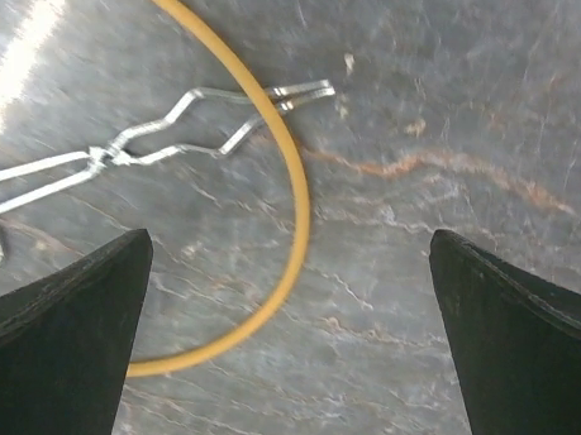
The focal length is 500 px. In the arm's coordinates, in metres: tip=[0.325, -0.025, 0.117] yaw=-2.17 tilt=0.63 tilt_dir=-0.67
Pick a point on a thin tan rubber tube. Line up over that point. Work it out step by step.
Thin tan rubber tube: pixel (177, 10)
Going straight down, the gripper lands at: (278, 166)
Offset right in the image ≈ -0.046 m
Offset up in the image ≈ 0.076 m
Image right, in the arm's axes = (cos(yaw), sin(yaw)) = (cos(-2.17), sin(-2.17)) = (-0.564, -0.826)
Image up, in the arm's axes = (-sin(yaw), cos(yaw)) = (0.826, -0.564)
Move = offset right · image right + offset up · image up = -0.046 · (-0.564, -0.826) + 0.076 · (0.826, -0.564) = (0.089, -0.005) m
New position = tip + move = (0.325, -0.025) + (0.089, -0.005) = (0.414, -0.030) m
Distance to move = √(0.089² + (-0.005)²) = 0.089 m
Lined up before the move (within 0.02 m)? 0.089 ≥ 0.02, so no
